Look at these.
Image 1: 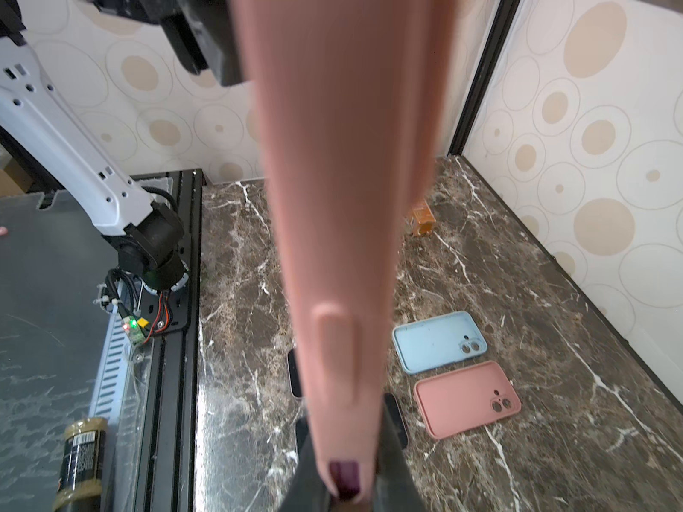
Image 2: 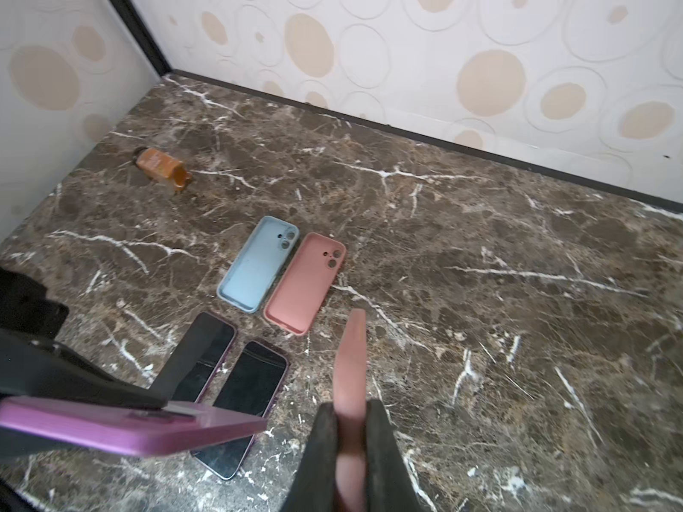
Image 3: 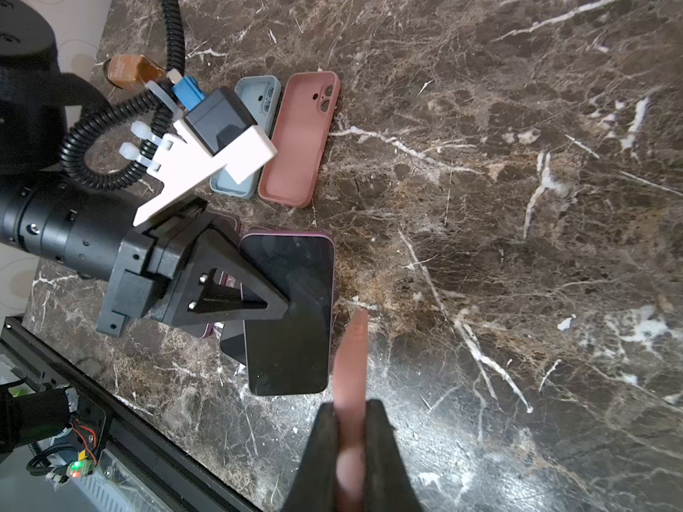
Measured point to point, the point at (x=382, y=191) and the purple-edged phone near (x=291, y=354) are 17.0 cm apart.
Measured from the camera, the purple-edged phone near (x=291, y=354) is 24.6 cm away.
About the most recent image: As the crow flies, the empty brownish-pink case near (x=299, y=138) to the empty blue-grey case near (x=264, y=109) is 7.8 cm.
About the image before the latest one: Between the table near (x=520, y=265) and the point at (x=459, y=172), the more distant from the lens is the point at (x=459, y=172).
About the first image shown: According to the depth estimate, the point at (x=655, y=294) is 47.3 cm from the camera.
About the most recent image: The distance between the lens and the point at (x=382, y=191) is 29.1 cm.
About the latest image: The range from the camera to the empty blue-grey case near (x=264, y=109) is 37.7 cm.
